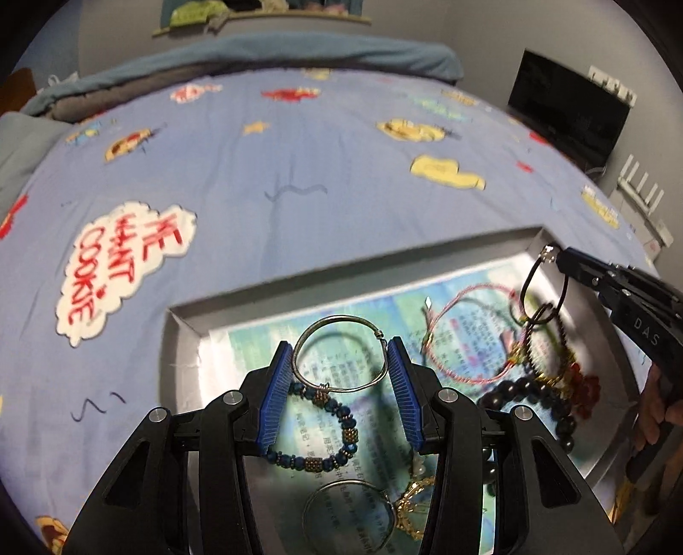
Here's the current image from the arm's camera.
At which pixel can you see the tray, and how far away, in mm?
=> (x=183, y=342), 124 mm
